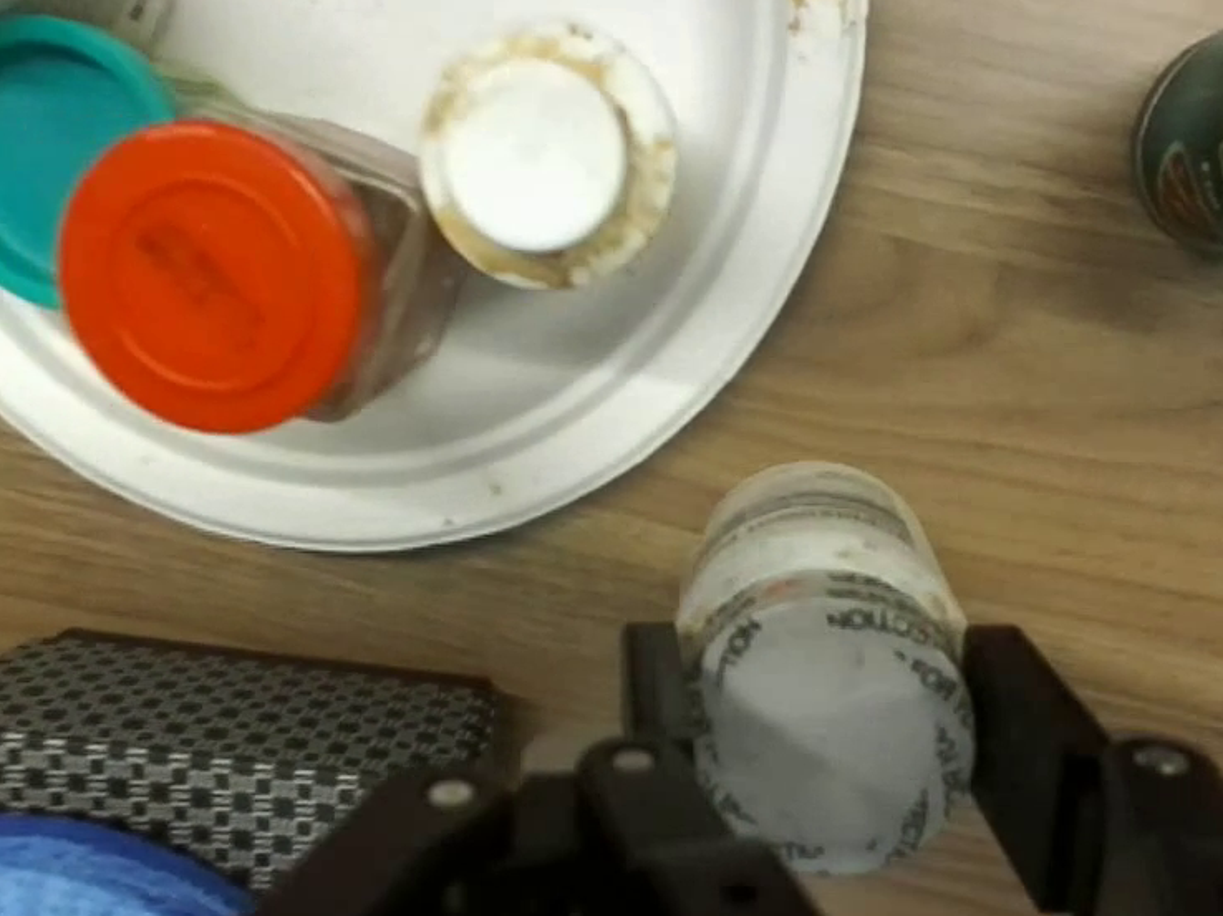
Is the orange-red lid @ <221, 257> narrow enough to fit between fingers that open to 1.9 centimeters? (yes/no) no
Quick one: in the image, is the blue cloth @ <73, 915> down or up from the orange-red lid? down
